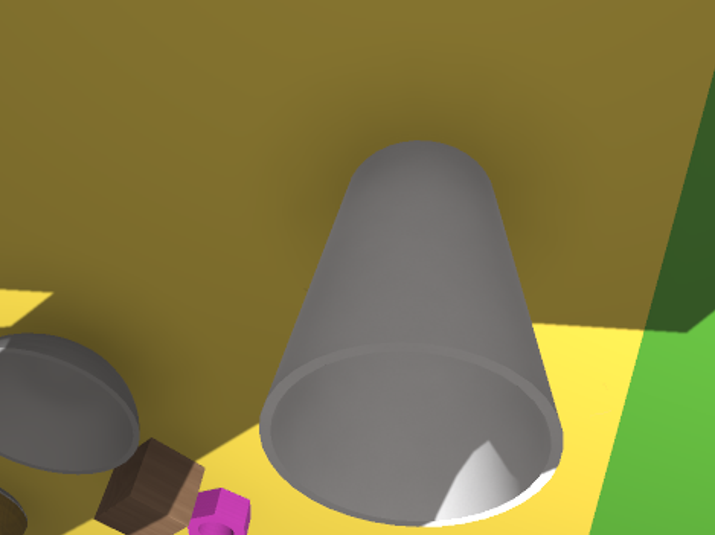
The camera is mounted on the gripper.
[INFO] point-to-point distance the nut at <220, 511>–the cup at <415, 410>: 20cm
[INFO] straight-line distance the cube at <151, 494> to the bowl at <41, 403>: 7cm
[INFO] lens-to-bowl at <41, 403> distance: 36cm
[INFO] 3D distance between the surface at <509, 465> and the surface at <702, 23>: 14cm
[INFO] Distance (the surface at <267, 176>, the surface at <656, 180>): 14cm
[INFO] the cube at <151, 494>/the surface at <509, 465> closer to camera: The surface at <509, 465>
[INFO] the surface at <340, 90>–the surface at <235, 89> distance: 4cm
[INFO] the surface at <656, 180> camera range: 25cm
